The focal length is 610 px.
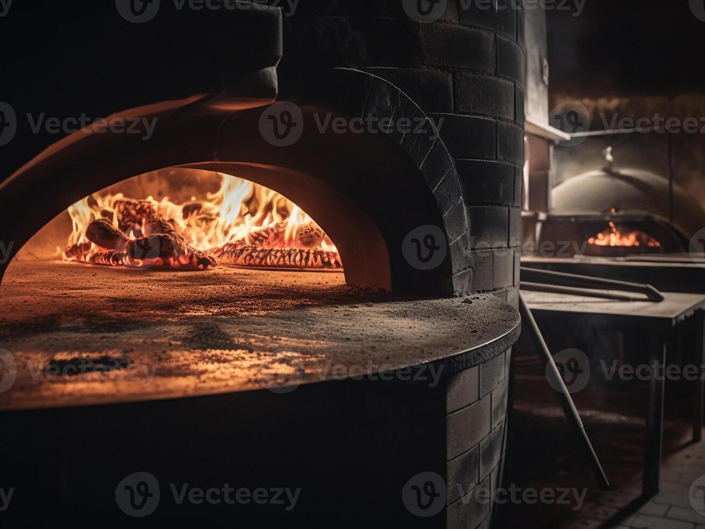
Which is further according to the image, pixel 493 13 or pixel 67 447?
pixel 493 13

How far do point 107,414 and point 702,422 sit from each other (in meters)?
5.38

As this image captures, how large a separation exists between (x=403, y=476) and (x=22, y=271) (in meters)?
3.11

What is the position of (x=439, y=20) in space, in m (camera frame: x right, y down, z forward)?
(0.45, -1.25, 3.14)

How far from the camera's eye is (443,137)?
315cm

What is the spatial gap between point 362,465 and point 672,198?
1029 cm

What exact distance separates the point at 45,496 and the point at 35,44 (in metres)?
1.46

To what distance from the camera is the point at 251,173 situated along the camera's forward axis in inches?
140

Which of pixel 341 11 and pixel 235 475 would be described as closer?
pixel 235 475

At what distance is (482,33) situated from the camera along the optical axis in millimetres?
3315

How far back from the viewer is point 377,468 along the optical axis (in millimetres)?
2517

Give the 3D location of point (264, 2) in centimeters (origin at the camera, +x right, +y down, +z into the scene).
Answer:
(-39, -115, 273)

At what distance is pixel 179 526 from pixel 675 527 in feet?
9.57

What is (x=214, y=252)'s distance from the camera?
16.6ft

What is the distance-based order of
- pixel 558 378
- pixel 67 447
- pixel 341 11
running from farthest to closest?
pixel 558 378 → pixel 341 11 → pixel 67 447

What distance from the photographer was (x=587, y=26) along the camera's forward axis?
1034 centimetres

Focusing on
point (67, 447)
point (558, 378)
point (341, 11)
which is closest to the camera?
point (67, 447)

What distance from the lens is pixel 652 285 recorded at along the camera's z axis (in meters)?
6.93

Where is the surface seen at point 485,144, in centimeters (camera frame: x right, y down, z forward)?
(73, -65, 333)

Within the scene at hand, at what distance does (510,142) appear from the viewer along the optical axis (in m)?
3.54

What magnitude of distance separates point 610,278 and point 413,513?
5534 millimetres

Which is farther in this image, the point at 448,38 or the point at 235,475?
the point at 448,38

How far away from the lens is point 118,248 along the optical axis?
478 cm
